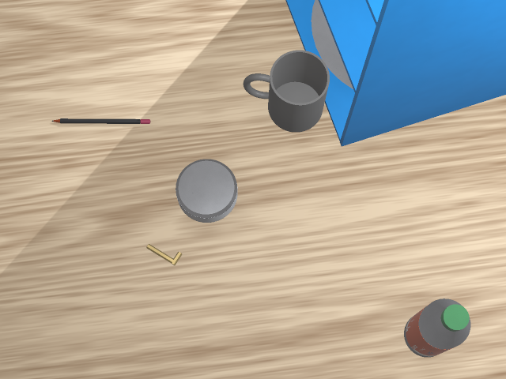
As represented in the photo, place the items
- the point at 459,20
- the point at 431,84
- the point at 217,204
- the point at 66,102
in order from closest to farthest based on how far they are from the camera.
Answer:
the point at 459,20 → the point at 431,84 → the point at 217,204 → the point at 66,102

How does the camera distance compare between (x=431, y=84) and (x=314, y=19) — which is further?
(x=314, y=19)

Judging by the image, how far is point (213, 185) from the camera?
3.861 feet

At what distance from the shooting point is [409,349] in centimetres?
115.0

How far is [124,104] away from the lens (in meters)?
1.247

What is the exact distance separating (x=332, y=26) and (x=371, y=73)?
0.385ft

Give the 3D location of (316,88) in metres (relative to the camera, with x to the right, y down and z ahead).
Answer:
(0.092, -0.147, 1.238)

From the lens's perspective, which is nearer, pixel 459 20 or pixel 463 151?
pixel 459 20

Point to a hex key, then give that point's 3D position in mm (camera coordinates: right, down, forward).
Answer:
(164, 255), at (-121, 91, 1178)

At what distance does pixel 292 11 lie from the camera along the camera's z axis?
1.283m

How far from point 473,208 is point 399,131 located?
152mm

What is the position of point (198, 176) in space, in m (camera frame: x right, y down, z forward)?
(-0.075, -0.018, 1.180)

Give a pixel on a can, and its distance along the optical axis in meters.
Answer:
[206, 190], 1.175 meters

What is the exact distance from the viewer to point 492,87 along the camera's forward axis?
1.198 meters

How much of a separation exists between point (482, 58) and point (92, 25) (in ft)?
1.881

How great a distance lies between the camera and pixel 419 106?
1.171 m

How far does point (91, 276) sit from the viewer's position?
1.175 metres

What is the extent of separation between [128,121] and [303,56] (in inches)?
10.59

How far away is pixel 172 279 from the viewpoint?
1.175 meters
